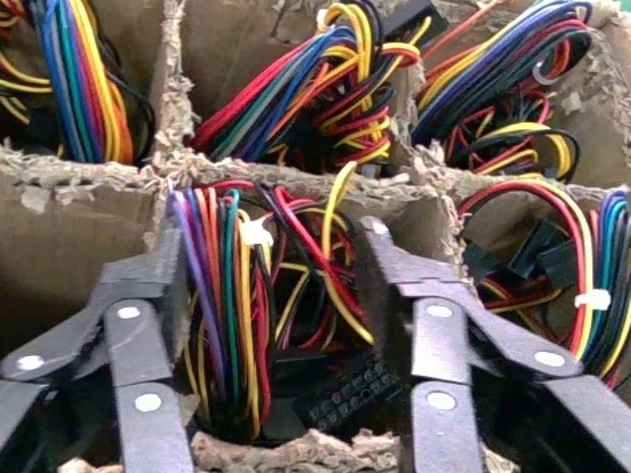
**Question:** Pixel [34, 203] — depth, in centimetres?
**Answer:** The depth is 17.0 cm.

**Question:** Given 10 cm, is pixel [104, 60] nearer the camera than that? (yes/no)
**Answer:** No

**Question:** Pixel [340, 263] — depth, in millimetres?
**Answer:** It's 202 mm away.

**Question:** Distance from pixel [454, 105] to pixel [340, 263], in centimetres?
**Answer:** It's about 8.0 cm.

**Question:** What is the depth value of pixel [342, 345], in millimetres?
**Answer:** I'd say 215 mm.

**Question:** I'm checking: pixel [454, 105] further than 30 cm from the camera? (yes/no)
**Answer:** No

